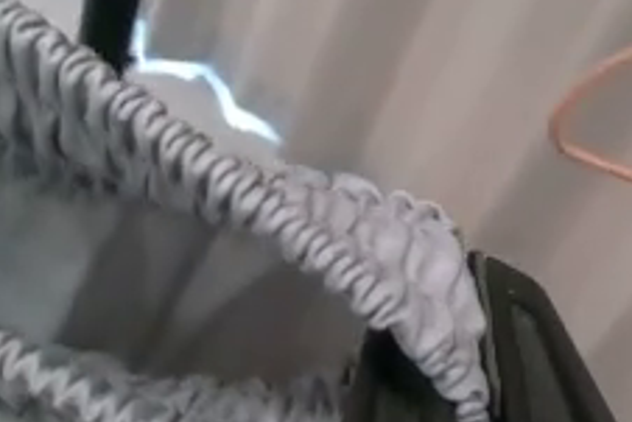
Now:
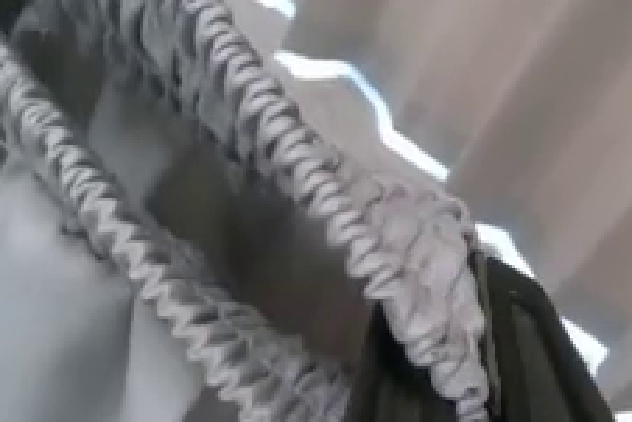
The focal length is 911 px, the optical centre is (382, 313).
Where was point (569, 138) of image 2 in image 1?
[548, 262]
